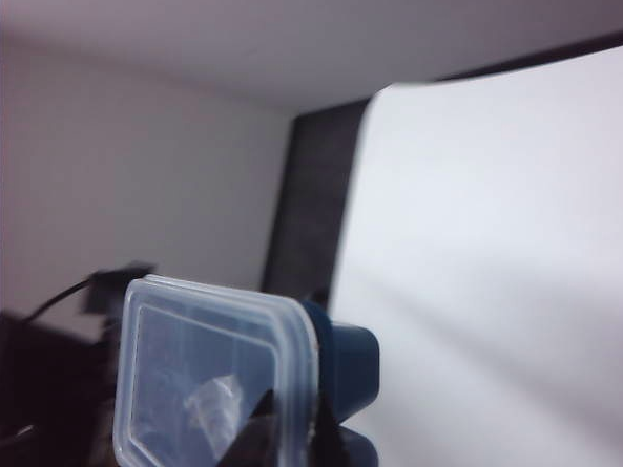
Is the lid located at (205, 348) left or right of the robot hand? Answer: Left.
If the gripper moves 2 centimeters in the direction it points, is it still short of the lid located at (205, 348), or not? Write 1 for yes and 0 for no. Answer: 1
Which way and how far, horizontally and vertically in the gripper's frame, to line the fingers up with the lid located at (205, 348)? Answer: Left: 3.1 centimeters, down: 2.5 centimeters.
